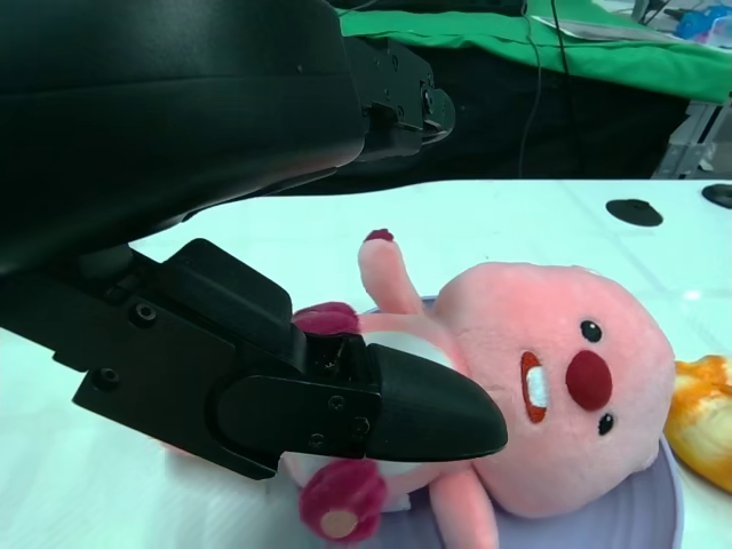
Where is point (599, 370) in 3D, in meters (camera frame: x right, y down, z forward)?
(0.097, 0.040, 0.191)

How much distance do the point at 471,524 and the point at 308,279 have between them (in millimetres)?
232

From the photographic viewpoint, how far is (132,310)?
0.264 ft

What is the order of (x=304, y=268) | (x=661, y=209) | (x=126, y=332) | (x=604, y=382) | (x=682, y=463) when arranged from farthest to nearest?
(x=661, y=209), (x=304, y=268), (x=682, y=463), (x=604, y=382), (x=126, y=332)

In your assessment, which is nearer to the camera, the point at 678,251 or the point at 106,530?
the point at 106,530

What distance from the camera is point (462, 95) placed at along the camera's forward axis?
738 millimetres

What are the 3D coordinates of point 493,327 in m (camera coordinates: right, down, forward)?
(0.053, 0.023, 0.196)

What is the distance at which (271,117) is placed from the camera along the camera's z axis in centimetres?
7.1

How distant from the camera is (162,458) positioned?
242mm

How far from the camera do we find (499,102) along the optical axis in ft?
2.441

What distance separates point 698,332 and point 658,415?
0.193m

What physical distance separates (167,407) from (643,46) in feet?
2.898

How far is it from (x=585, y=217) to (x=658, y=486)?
0.315 metres

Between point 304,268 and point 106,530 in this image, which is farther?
point 304,268

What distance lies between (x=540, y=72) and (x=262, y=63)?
0.770 meters

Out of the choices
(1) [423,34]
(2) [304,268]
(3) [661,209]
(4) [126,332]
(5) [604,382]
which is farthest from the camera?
(1) [423,34]

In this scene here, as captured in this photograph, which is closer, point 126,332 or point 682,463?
point 126,332

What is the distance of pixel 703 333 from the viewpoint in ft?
1.138

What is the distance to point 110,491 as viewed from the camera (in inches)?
8.88

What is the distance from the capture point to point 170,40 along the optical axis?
2.37 inches

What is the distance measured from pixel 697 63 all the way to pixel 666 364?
0.736 m

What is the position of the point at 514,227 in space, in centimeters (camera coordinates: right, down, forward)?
(14.3, -4.8, 45.5)

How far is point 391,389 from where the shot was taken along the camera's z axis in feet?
0.322
